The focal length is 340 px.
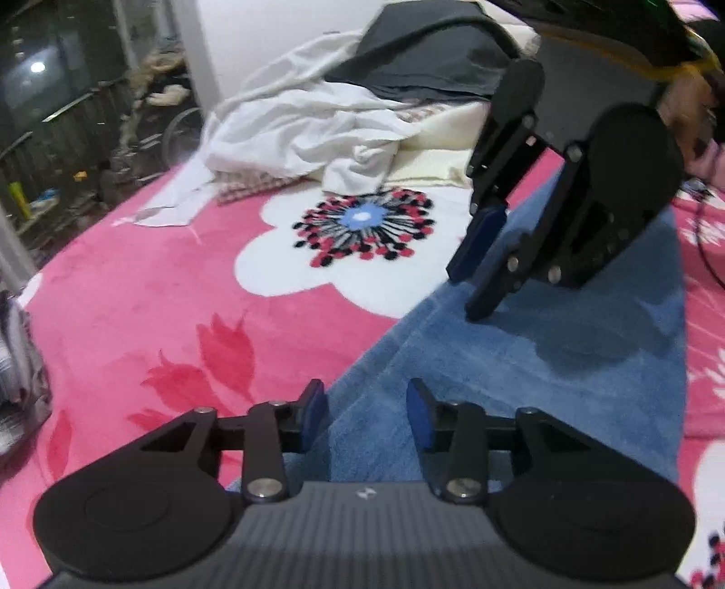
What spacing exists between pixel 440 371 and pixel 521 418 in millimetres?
72

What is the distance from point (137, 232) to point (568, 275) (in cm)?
46.1

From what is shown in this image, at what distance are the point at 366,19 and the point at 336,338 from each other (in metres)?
1.796

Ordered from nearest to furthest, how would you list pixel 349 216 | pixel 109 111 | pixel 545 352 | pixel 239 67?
pixel 545 352 < pixel 349 216 < pixel 239 67 < pixel 109 111

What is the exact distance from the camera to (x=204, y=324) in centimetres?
22.6

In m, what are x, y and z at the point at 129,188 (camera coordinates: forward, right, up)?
(1.535, -1.376, 0.713)

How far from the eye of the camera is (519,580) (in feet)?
0.114

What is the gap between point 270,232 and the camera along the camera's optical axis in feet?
0.988

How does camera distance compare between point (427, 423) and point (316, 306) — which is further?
point (316, 306)

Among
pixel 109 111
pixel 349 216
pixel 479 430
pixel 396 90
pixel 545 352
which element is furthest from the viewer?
pixel 109 111

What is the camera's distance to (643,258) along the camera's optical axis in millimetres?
191

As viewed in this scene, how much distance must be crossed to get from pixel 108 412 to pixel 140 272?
16.9 cm

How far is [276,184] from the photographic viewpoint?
0.358 m

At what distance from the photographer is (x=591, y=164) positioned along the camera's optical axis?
10.6cm

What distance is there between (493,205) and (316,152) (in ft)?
0.779

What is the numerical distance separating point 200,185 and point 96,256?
0.178 metres

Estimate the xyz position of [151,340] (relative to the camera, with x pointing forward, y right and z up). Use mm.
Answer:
(221, -163, -23)

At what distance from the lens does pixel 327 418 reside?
0.149 meters

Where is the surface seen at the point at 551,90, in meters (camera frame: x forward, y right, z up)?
(0.124, 0.093, 0.110)

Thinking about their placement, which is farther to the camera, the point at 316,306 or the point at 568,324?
the point at 316,306

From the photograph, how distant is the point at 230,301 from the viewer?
239mm

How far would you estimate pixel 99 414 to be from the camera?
17.7 centimetres

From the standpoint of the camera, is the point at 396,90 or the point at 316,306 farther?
the point at 396,90
